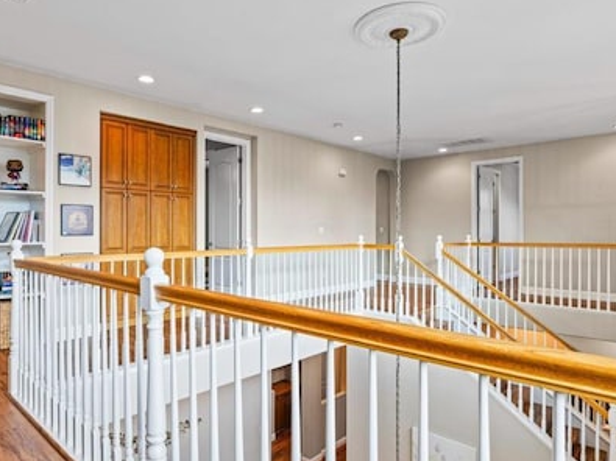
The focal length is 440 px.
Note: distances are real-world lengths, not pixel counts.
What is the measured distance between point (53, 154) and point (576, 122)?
20.4ft

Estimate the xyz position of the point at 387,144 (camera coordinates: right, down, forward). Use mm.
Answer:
(1291, -1452, 7496)

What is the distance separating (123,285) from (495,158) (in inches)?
290

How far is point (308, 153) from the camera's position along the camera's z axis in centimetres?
701

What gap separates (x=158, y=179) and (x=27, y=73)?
1621mm

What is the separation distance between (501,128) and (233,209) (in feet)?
12.7

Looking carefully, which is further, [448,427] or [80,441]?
[448,427]

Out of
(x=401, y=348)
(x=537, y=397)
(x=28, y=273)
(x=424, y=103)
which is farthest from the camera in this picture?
(x=537, y=397)

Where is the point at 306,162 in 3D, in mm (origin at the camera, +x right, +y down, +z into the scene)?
(-50, -1076, 6980)

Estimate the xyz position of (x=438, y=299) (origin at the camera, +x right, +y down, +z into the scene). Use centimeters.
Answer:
(140, 75, 501)

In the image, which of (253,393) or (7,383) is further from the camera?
(253,393)

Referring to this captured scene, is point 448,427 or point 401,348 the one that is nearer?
point 401,348

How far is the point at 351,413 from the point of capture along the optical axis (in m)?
4.74

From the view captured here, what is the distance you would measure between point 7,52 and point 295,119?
10.8ft

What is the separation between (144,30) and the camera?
10.0 ft

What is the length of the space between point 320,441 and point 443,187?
491 centimetres

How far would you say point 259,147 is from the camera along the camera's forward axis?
613 cm

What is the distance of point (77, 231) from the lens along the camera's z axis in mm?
4155

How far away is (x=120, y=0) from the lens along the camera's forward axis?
2635mm

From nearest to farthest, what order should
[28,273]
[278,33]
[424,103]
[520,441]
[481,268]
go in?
[28,273]
[278,33]
[520,441]
[424,103]
[481,268]

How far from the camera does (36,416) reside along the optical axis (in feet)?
8.06

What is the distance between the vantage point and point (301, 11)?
9.31 ft

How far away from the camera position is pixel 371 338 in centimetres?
103
